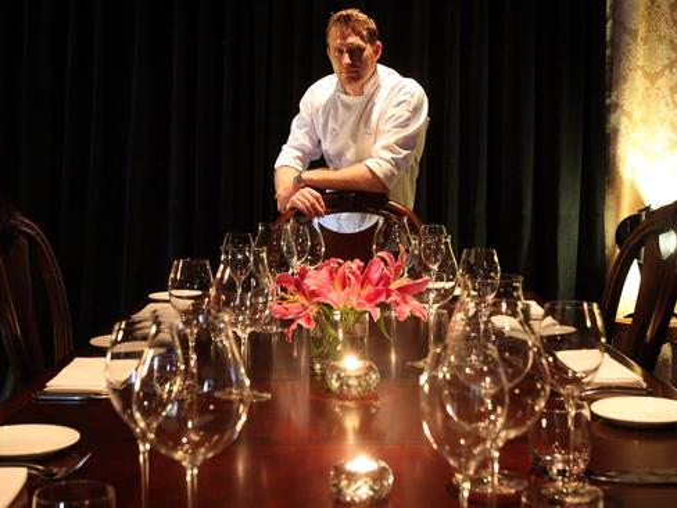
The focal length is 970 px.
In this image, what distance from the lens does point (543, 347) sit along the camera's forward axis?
1128 mm

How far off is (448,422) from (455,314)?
0.25m

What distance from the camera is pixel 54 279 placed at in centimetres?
221

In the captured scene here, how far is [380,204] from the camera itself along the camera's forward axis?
286 cm

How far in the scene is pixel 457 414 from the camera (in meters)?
0.88

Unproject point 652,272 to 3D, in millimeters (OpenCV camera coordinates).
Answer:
(682, 41, 2103)

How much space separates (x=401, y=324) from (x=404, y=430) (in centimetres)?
92

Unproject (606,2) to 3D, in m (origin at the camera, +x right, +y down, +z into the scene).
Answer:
(1.10, -1.03, 3.98)

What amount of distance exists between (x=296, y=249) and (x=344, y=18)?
1469 mm

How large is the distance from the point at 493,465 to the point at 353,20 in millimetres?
2800

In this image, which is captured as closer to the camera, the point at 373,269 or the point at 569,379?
the point at 569,379

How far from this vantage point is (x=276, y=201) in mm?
3943

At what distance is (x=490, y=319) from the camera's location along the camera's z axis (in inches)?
47.1

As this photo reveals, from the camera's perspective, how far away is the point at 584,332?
121cm

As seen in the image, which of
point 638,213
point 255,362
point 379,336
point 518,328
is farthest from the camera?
point 638,213

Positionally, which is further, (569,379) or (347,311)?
(347,311)

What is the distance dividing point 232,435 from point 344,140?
2.97m

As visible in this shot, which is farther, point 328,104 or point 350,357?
point 328,104

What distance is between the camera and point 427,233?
2.12m

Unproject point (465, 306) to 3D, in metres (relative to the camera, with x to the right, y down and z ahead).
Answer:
(0.15, 0.06, 1.13)

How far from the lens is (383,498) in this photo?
986mm

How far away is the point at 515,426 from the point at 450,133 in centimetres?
303

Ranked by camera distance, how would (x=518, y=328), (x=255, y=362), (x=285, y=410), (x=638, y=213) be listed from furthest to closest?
1. (x=638, y=213)
2. (x=255, y=362)
3. (x=285, y=410)
4. (x=518, y=328)
